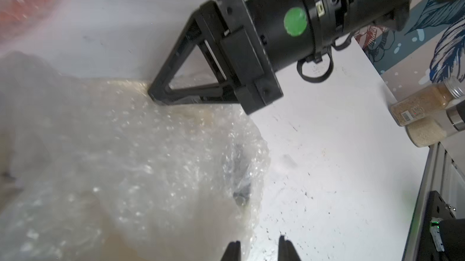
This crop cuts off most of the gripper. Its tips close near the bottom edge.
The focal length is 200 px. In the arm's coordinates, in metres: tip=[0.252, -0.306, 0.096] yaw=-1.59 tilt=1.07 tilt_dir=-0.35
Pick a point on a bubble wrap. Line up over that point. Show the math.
Bubble wrap: at (68, 199)
Spot straight below the gripper: (208, 252)
Error right in the image ≈ -0.094 m
Error up in the image ≈ 0.028 m
Image right, in the arm's axes = (cos(yaw), sin(yaw)) = (cos(-1.59), sin(-1.59)) = (-0.019, -1.000)
Image up, in the arm's axes = (-sin(yaw), cos(yaw)) = (1.000, -0.019)
Move = error right × image right + error up × image up = -0.094 × (-0.019, -1.000) + 0.028 × (1.000, -0.019) = (0.030, 0.093) m
New position = tip + move = (0.252, -0.306) + (0.030, 0.093) = (0.282, -0.213) m
Length of the move = √(0.030² + 0.093²) = 0.098 m
Lined up before moving (within 0.02 m)? 0.098 ≥ 0.02, so no
